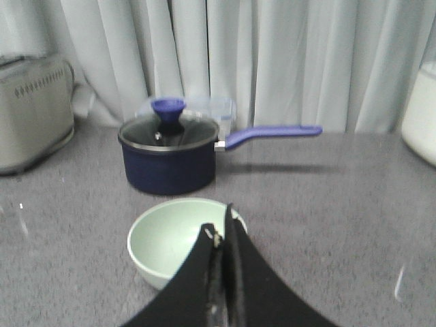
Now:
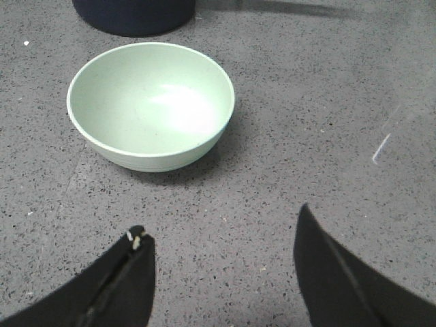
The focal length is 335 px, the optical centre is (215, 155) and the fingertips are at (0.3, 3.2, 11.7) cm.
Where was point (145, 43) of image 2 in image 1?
[181, 199]
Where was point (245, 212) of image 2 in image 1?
out of view
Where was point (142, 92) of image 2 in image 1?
[177, 235]
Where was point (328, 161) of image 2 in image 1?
[331, 283]
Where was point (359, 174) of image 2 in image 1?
[357, 293]
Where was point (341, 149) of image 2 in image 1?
[340, 274]
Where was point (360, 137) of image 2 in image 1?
[355, 263]
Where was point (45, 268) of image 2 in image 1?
out of view
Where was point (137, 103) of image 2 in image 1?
[174, 243]
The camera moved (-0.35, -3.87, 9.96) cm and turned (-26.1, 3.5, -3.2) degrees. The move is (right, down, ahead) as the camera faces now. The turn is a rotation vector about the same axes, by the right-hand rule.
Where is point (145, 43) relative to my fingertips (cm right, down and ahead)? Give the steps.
In image 1: (181, 199)
Lens distortion: small, but the shift is too small to rely on once the turn is undone
Depth by eye: about 31.4 cm
Right of the camera = (x - centre x) * depth / focal length = (145 - 215) * 31.4 / 335 = -6.6 cm
Down from the camera = (y - centre y) * depth / focal length = (43 - 155) * 31.4 / 335 = -10.5 cm
Offset = (right, down, depth) - fingertips = (-6.6, -10.5, 31.4) - (0.3, 3.2, 11.7) = (-6.9, -13.7, 19.7) cm
Would closing now pinch that exact spot? no
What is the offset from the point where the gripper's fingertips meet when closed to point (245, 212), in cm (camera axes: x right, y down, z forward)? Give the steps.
In image 1: out of view, so can't triangulate
Depth by eye: about 27.6 cm
Right of the camera = (x - centre x) * depth / focal length = (245 - 215) * 27.6 / 335 = 2.5 cm
Down from the camera = (y - centre y) * depth / focal length = (212 - 155) * 27.6 / 335 = 4.7 cm
Offset = (right, down, depth) - fingertips = (2.5, 4.7, 27.6) - (0.3, 3.2, 11.7) = (2.2, 1.5, 15.9) cm
Would closing now pinch that exact spot? no
